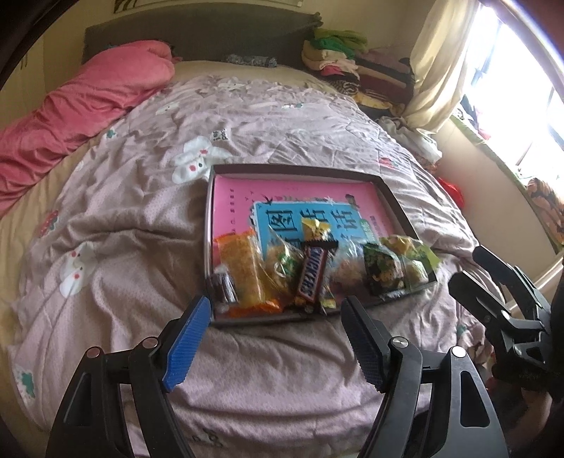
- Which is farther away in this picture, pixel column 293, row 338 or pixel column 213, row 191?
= pixel column 213, row 191
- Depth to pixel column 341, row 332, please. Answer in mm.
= 215
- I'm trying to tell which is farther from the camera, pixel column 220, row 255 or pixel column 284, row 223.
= pixel column 284, row 223
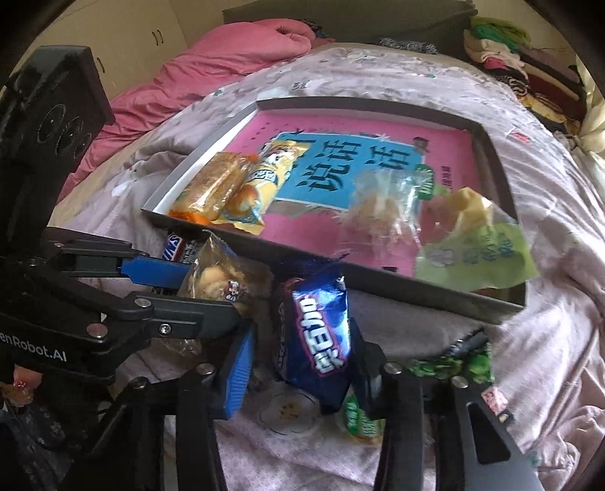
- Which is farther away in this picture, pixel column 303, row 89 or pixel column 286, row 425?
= pixel column 303, row 89
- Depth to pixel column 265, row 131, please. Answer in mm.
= 259
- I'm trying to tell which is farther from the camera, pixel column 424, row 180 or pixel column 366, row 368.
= pixel column 424, row 180
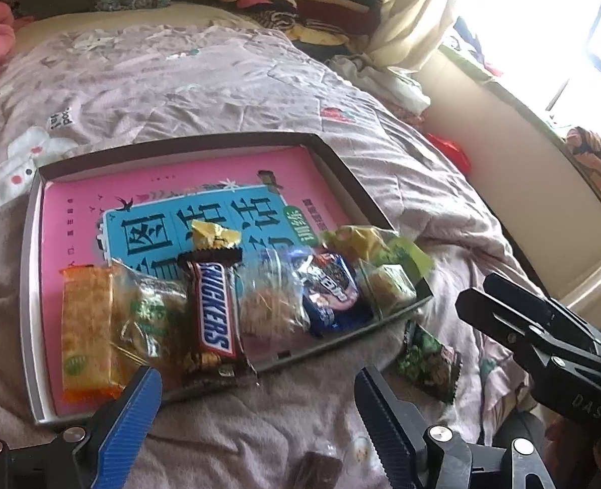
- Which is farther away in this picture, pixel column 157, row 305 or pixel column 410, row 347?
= pixel column 410, row 347
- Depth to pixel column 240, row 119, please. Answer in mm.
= 403
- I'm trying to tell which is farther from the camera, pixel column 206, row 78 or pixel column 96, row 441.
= pixel column 206, row 78
